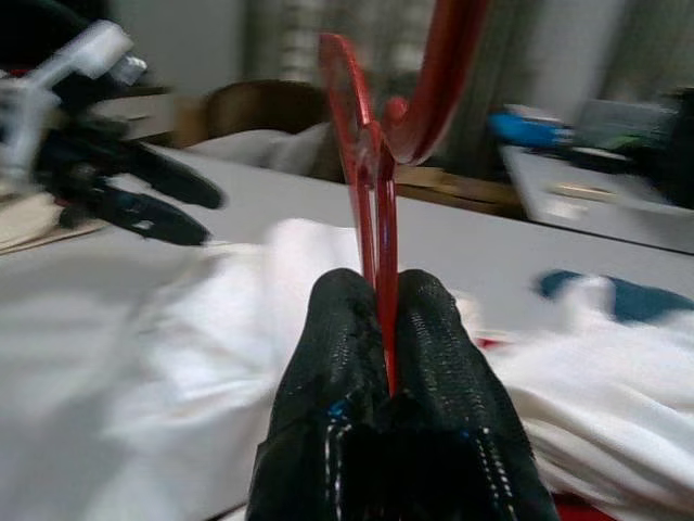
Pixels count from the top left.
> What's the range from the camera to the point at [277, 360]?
28.3 cm
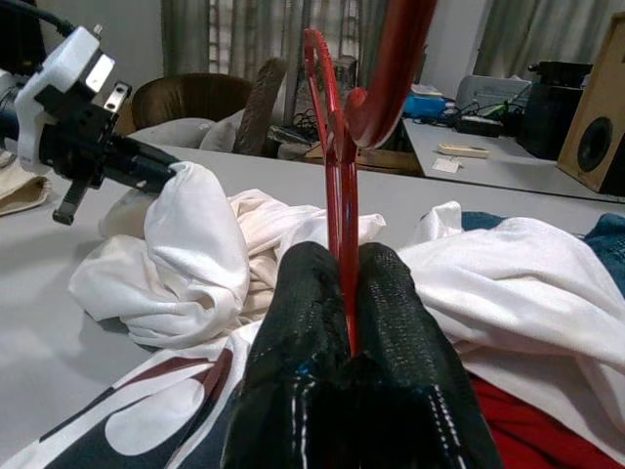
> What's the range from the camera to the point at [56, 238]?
44.1 cm
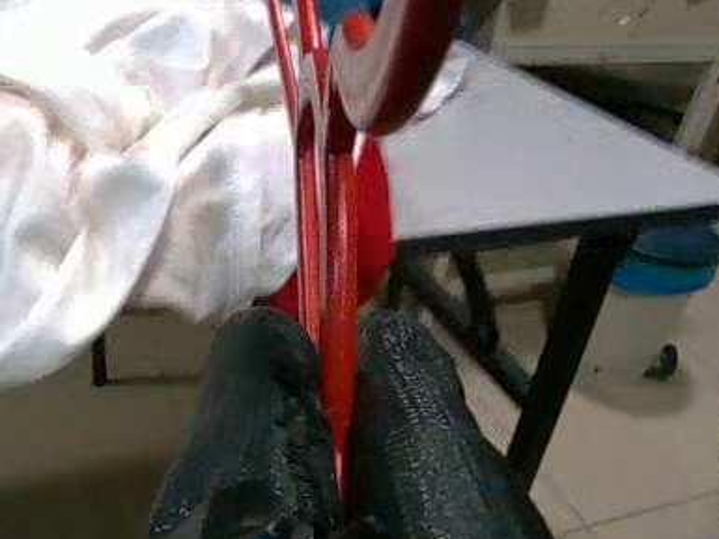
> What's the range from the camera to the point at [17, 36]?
40.1 cm
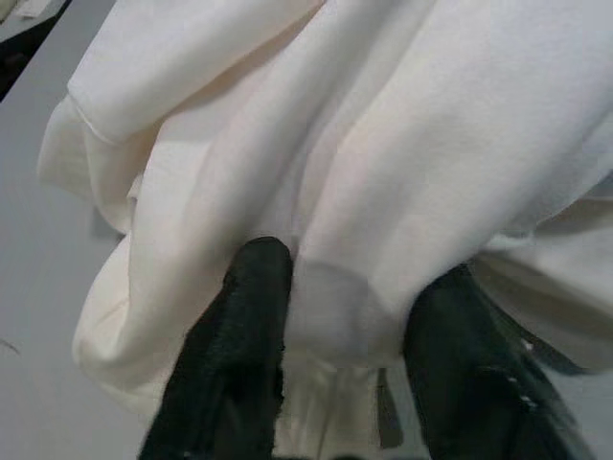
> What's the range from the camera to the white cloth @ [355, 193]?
7.4 cm
